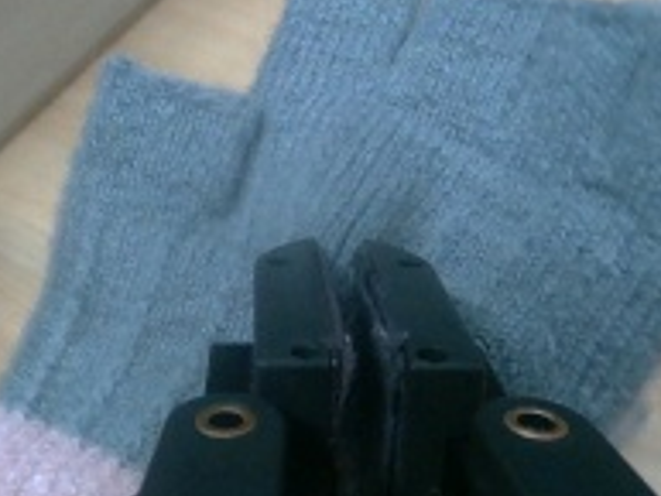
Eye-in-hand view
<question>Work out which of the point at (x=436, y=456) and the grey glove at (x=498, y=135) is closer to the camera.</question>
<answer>The point at (x=436, y=456)</answer>
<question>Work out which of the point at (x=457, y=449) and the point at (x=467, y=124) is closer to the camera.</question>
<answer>The point at (x=457, y=449)</answer>
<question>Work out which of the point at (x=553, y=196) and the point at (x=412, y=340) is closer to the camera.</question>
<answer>The point at (x=412, y=340)</answer>
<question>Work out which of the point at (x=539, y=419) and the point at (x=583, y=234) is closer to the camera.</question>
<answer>The point at (x=539, y=419)</answer>
